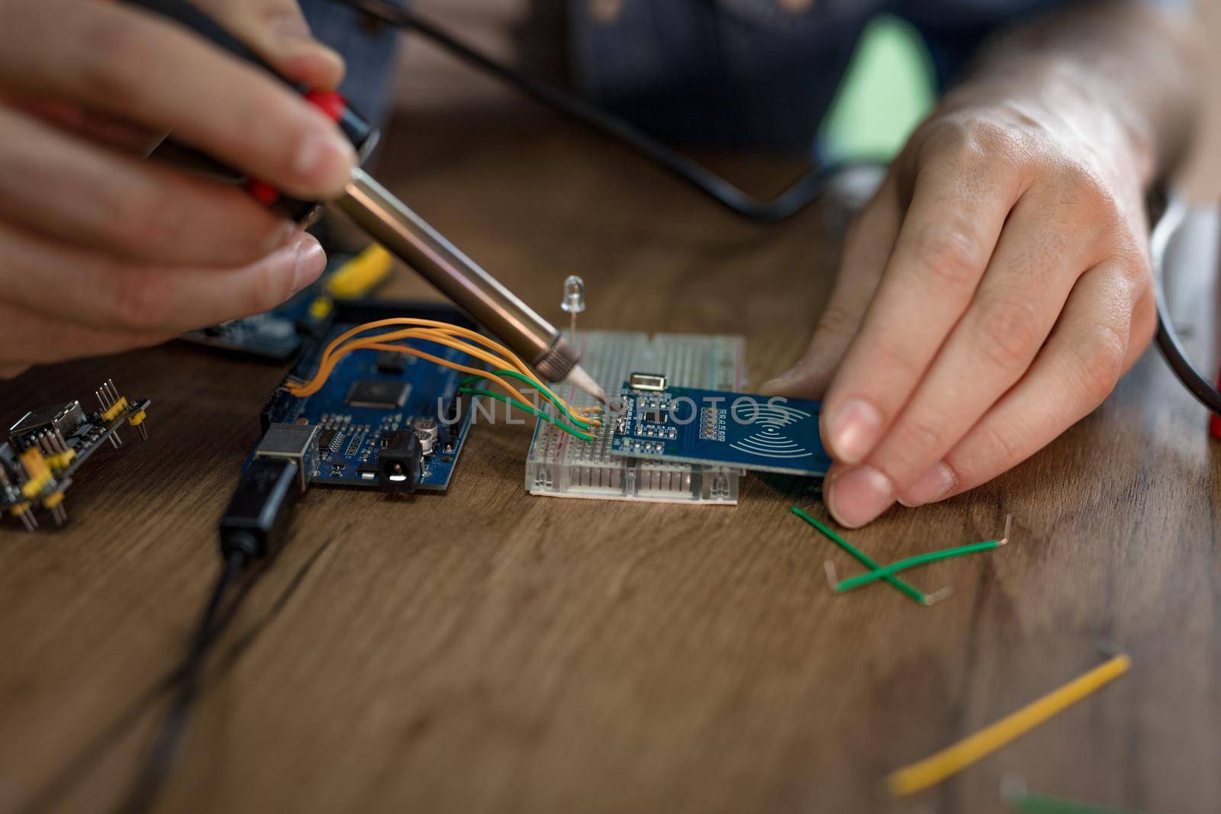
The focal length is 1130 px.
What distance separates the yellow wire on table at (1001, 730) from the camera? Use a full sentence. -> The camera's distance to the yellow wire on table at (1001, 730) comes out to 206 millimetres.
what's the gap in depth from the spot at pixel (96, 65) to the green jumper wire at (899, 565)
Use a full sentence. -> The distance from the camera to the green jumper wire at (899, 565) minus the distance to the spot at pixel (96, 65) comes out to 36 millimetres.
Compute the depth of the green wire on table at (913, 564) in camera coordinates. Use a full sentence. -> The green wire on table at (913, 564) sits 242 millimetres from the camera.
Estimate how far from the lens the soldering iron metal shaft at (464, 281) is. Use a full sentence. -> The distance from the camera to the soldering iron metal shaft at (464, 281) is 252 millimetres.
